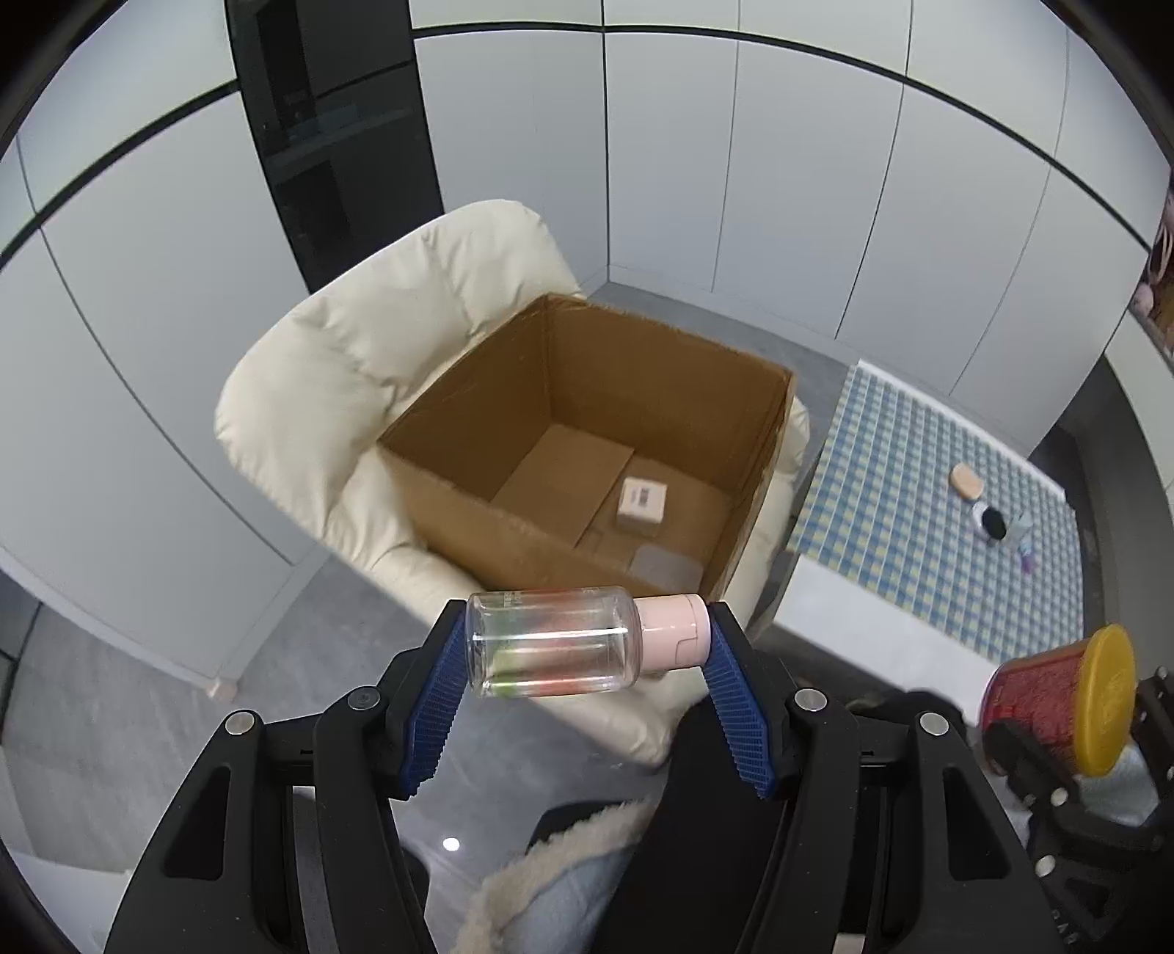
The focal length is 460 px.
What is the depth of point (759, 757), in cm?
6.6
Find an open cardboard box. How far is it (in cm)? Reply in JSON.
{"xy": [587, 448], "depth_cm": 62.2}
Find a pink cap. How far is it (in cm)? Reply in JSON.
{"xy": [674, 632], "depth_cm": 10.4}
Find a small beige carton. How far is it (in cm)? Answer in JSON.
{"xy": [641, 502], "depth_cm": 51.8}
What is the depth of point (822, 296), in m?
1.234
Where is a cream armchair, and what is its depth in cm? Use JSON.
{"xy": [353, 383], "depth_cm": 43.2}
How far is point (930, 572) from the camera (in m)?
0.456
